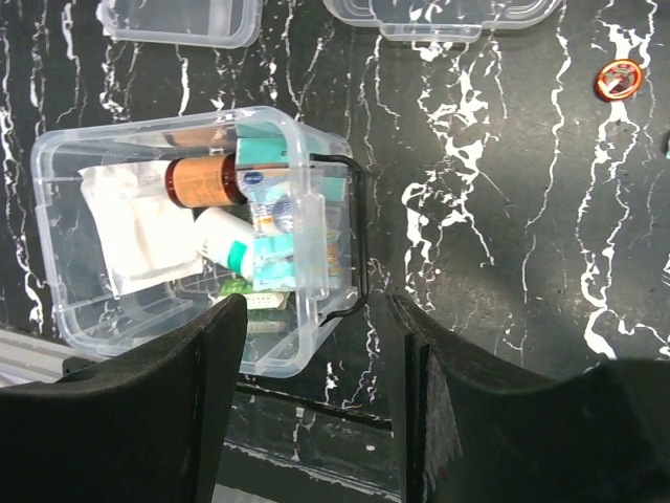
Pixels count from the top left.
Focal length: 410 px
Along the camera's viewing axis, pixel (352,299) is 363 mm out.
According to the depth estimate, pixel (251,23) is 352 mm from the camera.
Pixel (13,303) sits 518 mm from the camera.
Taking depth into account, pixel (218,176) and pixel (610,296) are 316 mm apart.
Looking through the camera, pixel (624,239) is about 293 mm away.
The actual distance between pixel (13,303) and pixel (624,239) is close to 662 mm.
